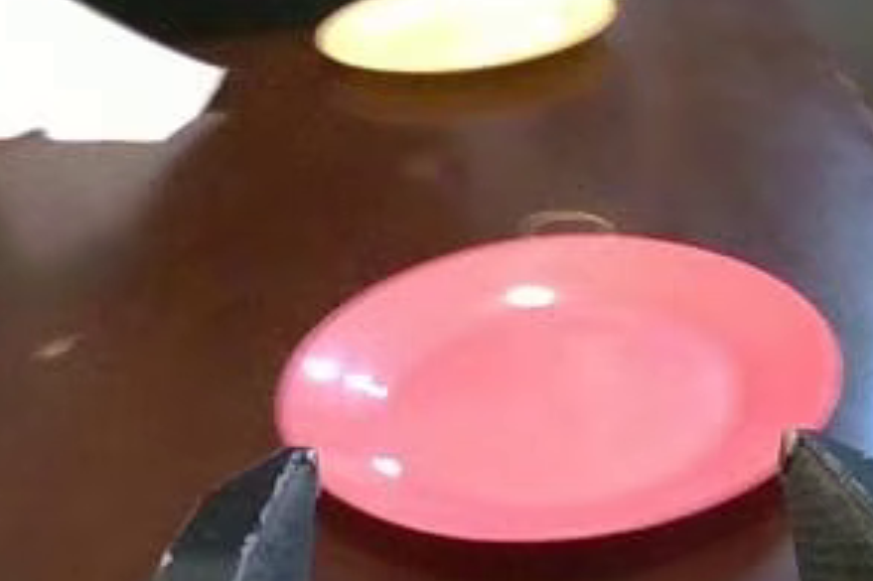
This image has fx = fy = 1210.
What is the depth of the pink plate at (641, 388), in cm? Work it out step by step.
Actual size ≈ 20.8 cm
Opposite edges: (278, 388), (838, 388)
Apparent size = 838 - 278 = 560 px
Depth = focal length * actual size / apparent size = 1210 * 20.8 / 560 = 44.9 cm
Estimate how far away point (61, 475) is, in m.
0.462
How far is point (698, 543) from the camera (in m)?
0.383
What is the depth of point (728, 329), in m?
0.483
